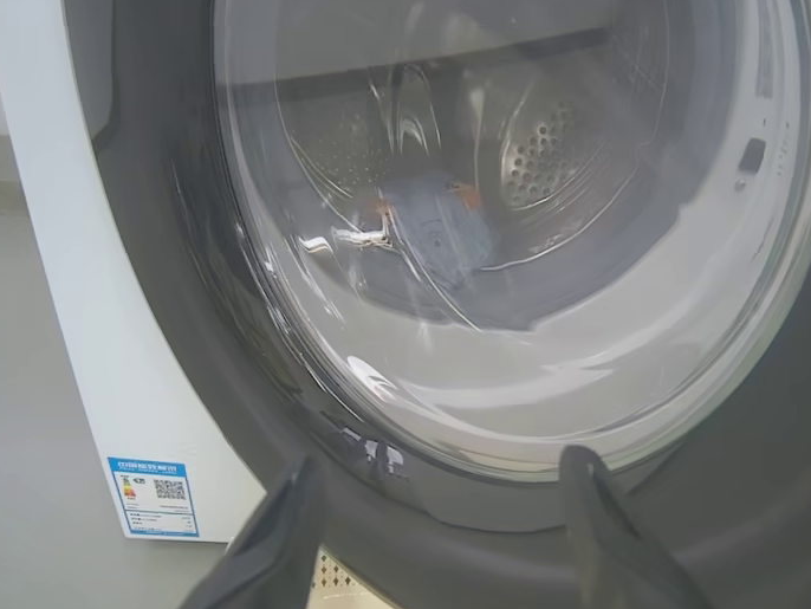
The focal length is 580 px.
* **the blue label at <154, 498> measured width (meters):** 0.069
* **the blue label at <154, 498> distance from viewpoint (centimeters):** 52.6
